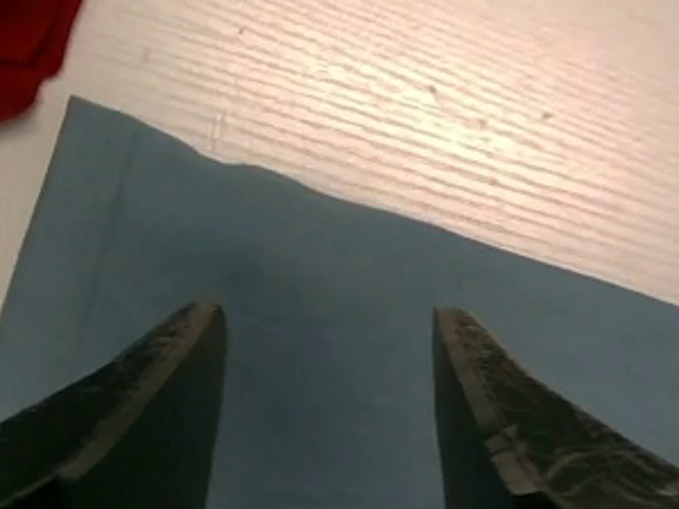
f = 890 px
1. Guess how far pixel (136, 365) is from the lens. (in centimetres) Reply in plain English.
The range from the camera to pixel (136, 365) is 11.4 cm.
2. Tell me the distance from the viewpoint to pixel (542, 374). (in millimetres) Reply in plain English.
Pixel (542, 374) appears at a camera distance of 289 mm.
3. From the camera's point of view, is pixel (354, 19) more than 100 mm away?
Yes.
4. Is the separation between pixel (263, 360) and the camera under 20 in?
Yes.
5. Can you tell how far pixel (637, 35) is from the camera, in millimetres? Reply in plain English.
The estimated depth of pixel (637, 35) from the camera is 279 mm.
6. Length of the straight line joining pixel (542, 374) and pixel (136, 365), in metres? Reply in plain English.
The actual distance between pixel (542, 374) and pixel (136, 365) is close to 0.199 m.
